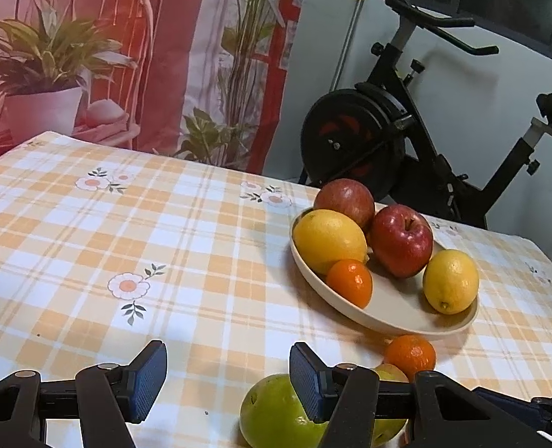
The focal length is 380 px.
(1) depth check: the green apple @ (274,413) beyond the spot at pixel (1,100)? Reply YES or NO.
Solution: NO.
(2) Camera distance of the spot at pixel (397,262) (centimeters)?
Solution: 33.0 cm.
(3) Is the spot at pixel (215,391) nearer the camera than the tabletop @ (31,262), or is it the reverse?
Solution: The spot at pixel (215,391).
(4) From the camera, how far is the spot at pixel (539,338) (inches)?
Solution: 13.1 in.
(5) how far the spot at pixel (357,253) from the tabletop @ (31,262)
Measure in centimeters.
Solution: 26.3 cm.
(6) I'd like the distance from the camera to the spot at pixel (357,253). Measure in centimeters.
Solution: 30.4 cm.
